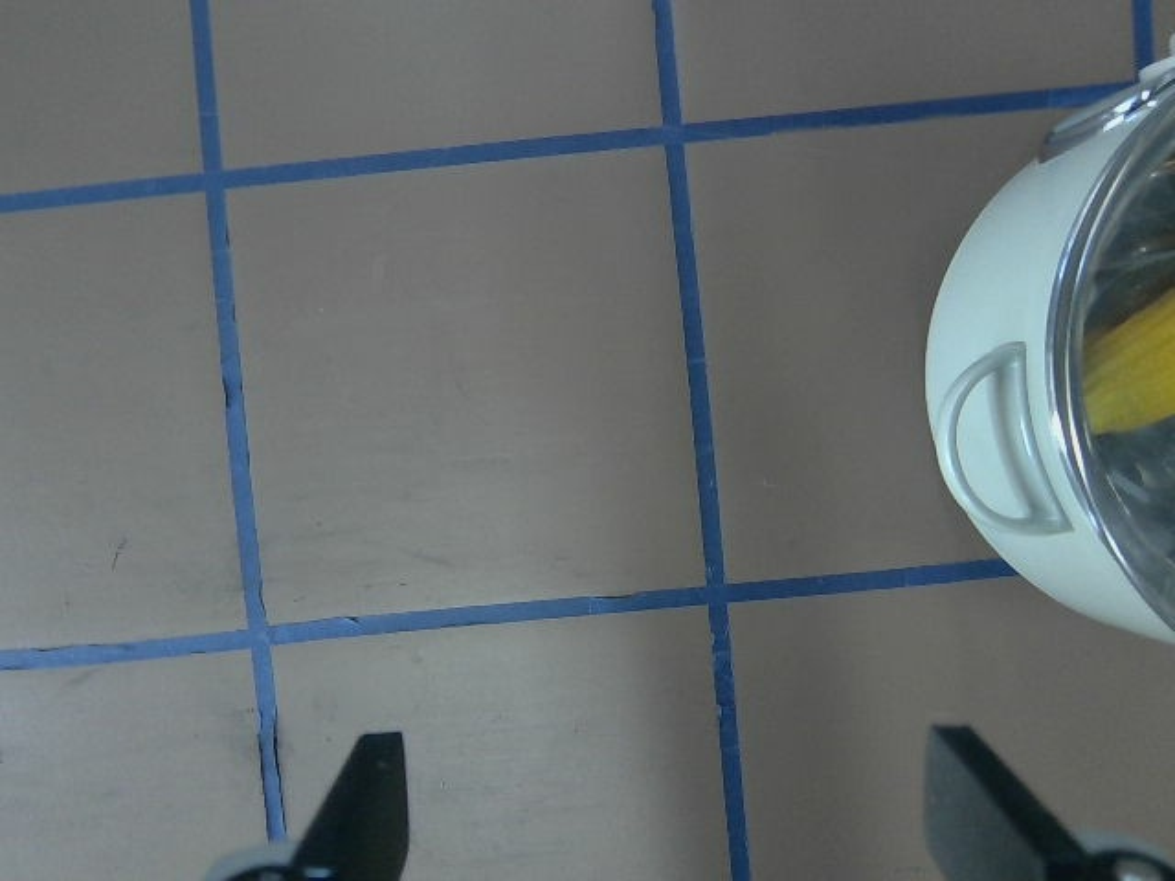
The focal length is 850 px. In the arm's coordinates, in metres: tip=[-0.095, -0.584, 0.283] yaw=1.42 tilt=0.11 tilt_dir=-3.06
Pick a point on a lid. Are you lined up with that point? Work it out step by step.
Lid: pixel (1111, 331)
Where the gripper would land: (630, 554)
Error right in the picture ≈ 0.208 m
Error up in the picture ≈ 0.104 m
Picture right, in the arm's axes = (cos(yaw), sin(yaw)) = (cos(1.42), sin(1.42)) = (0.150, 0.989)
Picture up, in the arm's axes = (-sin(yaw), cos(yaw)) = (-0.989, 0.150)
Move = error right · picture right + error up · picture up = 0.208 · (0.150, 0.989) + 0.104 · (-0.989, 0.150) = (-0.072, 0.221) m
New position = tip + move = (-0.095, -0.584) + (-0.072, 0.221) = (-0.167, -0.363) m
Distance to move = √((-0.072)² + 0.221²) = 0.232 m
Lined up (within 0.02 m)? 0.232 ≥ 0.02, so no
